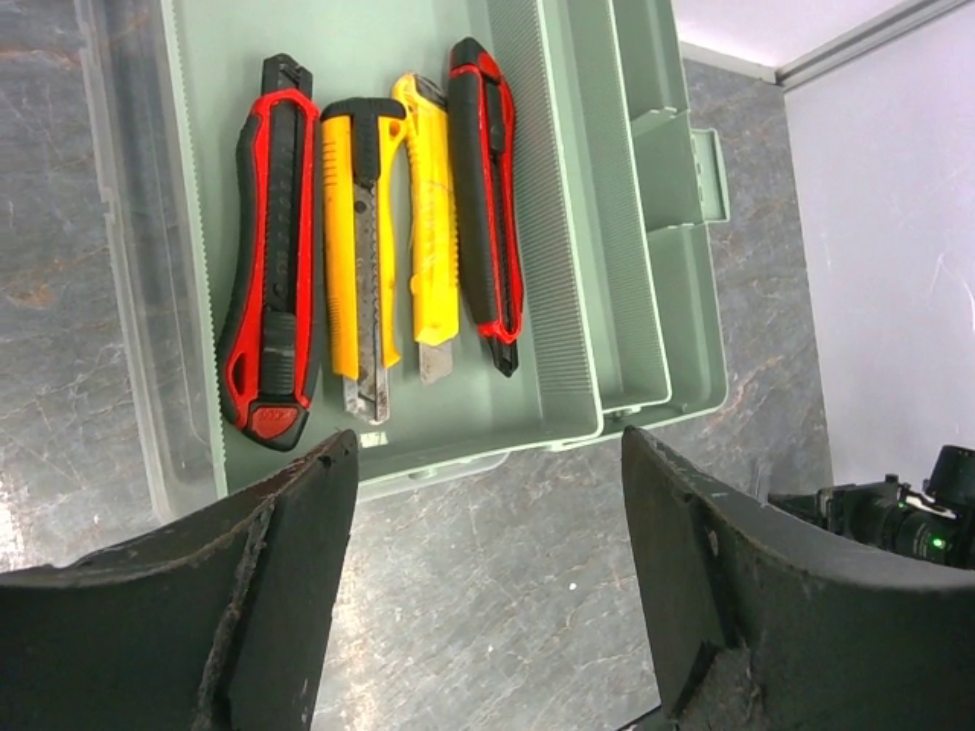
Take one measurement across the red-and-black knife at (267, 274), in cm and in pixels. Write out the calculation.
Real span ≈ 15.8 cm
Edges: (266, 446), (270, 57)
Apparent span = sqrt((270 - 266)^2 + (446 - 57)^2) = 389 px
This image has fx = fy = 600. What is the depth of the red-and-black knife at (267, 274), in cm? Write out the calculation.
Depth = focal length * real span / apparent span = 600 * 15.8 / 389 = 24.4 cm
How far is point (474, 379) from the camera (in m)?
0.296
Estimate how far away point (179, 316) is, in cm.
39.7
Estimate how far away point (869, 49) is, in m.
0.750
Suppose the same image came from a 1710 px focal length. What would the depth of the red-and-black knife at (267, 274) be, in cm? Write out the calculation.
Depth = focal length * real span / apparent span = 1710 * 15.8 / 389 = 69.5 cm
